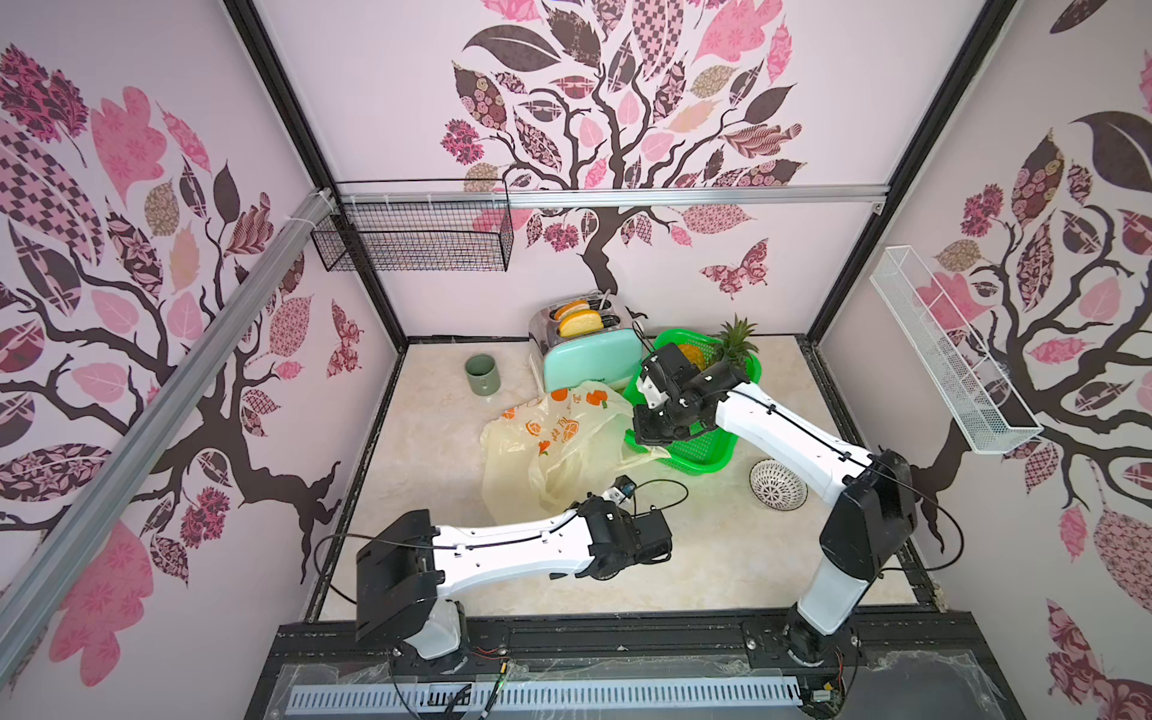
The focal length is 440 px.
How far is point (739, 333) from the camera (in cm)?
95.9
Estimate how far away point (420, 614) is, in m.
0.420
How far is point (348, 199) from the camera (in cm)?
92.1
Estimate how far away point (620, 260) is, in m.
1.091
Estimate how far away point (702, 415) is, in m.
0.618
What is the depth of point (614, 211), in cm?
99.3
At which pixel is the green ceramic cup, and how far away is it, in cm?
(481, 370), 108.0 cm
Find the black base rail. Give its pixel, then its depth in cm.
(578, 647), 76.3 cm
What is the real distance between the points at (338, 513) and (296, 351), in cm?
37.1
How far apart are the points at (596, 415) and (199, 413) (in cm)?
65.3
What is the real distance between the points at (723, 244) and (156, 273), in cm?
103.7
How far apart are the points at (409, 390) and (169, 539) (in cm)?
58.4
